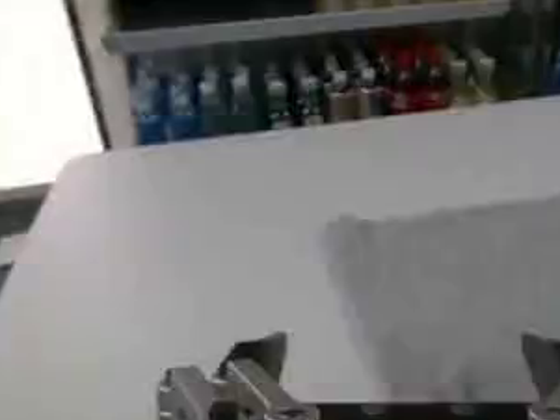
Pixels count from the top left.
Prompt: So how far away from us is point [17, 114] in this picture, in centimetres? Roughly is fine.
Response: 203

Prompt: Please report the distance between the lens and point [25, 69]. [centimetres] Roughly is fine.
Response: 196

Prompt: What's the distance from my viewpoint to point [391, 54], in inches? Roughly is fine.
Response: 56

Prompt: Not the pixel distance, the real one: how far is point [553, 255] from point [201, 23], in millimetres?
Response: 1034

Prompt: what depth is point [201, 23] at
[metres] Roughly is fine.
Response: 1.30

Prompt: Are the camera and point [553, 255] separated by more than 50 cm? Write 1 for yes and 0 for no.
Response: 0

